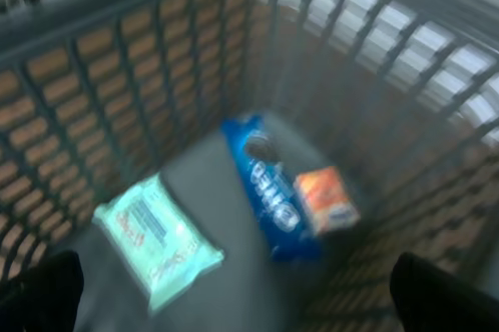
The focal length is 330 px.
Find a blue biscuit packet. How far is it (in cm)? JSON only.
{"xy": [294, 243], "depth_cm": 35.0}
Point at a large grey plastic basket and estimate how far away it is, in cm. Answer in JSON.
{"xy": [70, 90], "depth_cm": 24.7}
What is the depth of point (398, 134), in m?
0.34
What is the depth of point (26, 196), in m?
0.28
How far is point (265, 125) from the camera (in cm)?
44.2
